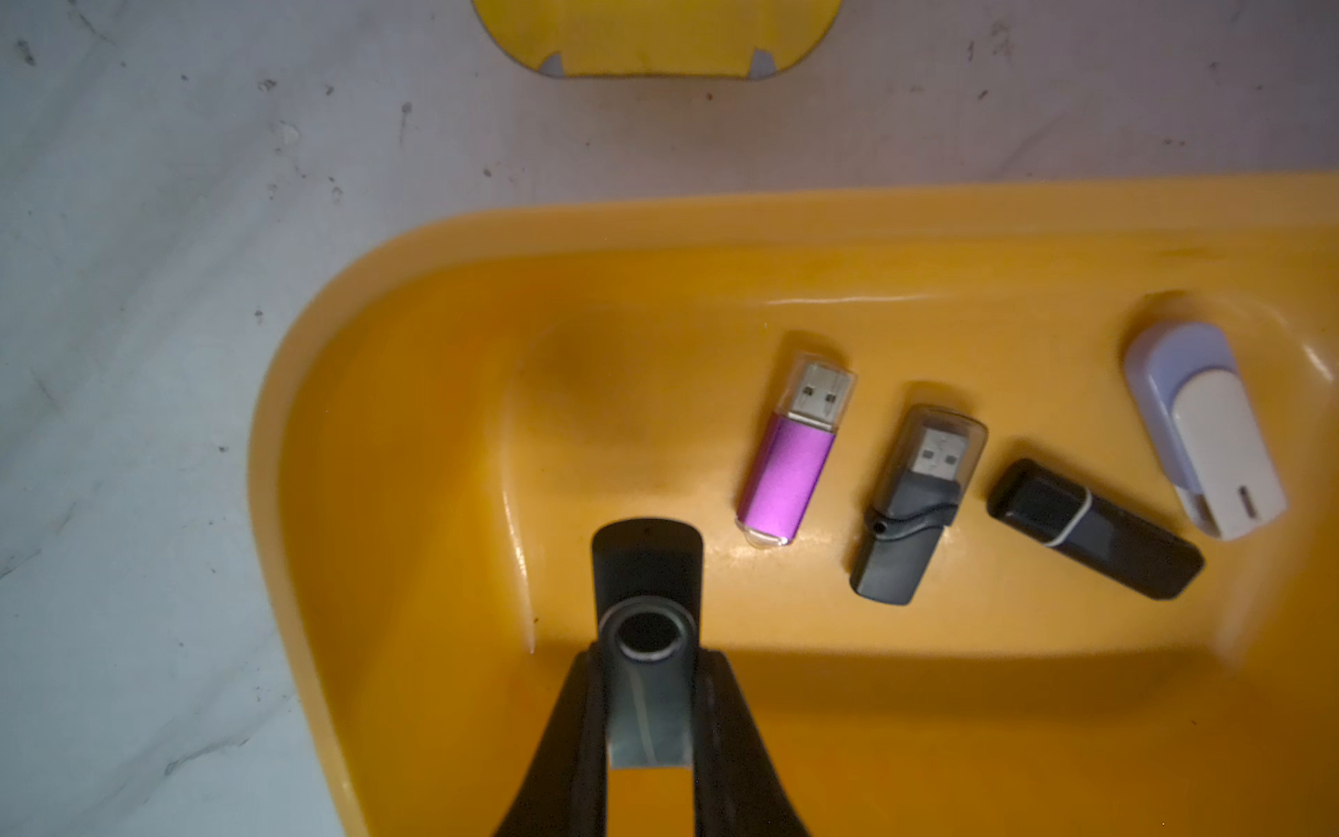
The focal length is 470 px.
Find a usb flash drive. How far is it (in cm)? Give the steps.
Pixel: (802, 428)
Edges: (763, 442), (823, 466)
Apparent size = sqrt((823 - 763)^2 + (466 - 442)^2) = 65 px
Actual size: about 1.7 cm
Depth = focal length * actual size / apparent size = 470 * 1.7 / 65 = 12.3 cm
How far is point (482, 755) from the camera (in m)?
0.131
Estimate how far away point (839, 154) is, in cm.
11.3
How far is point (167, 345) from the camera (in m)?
0.142
